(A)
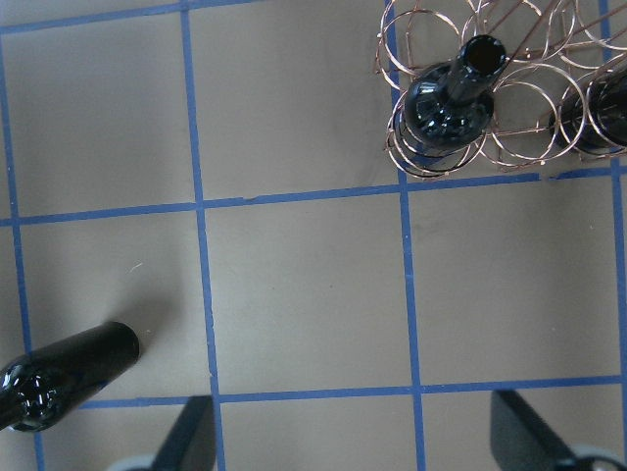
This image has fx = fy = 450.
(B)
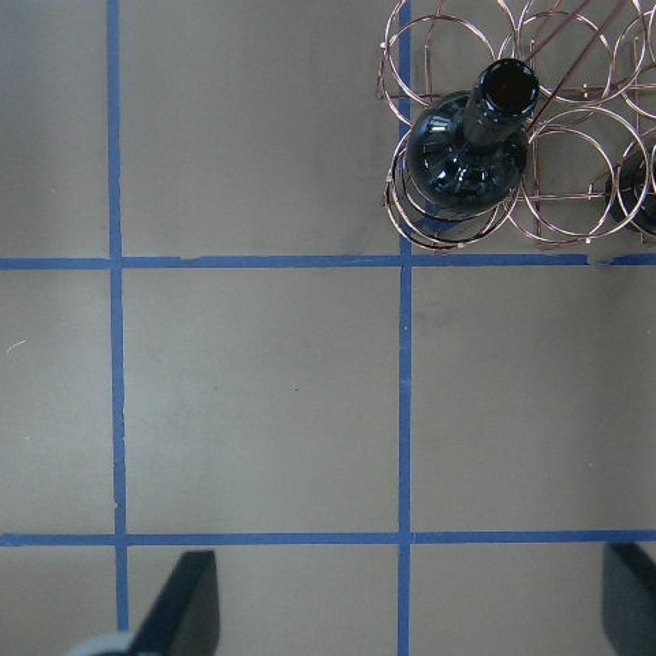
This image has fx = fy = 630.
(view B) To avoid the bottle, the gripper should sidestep left.
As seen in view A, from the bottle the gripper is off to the right.
